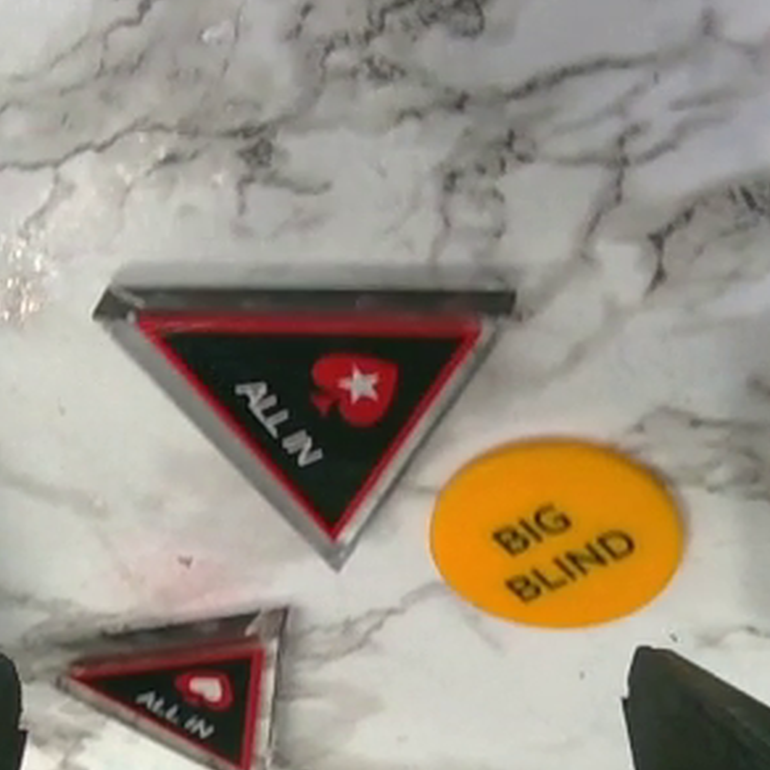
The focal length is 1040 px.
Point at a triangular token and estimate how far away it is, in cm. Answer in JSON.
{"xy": [188, 684], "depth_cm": 24.9}
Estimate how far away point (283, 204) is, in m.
0.163
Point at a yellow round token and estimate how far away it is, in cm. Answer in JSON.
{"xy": [557, 533], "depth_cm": 20.1}
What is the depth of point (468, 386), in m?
0.183
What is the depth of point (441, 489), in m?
0.200
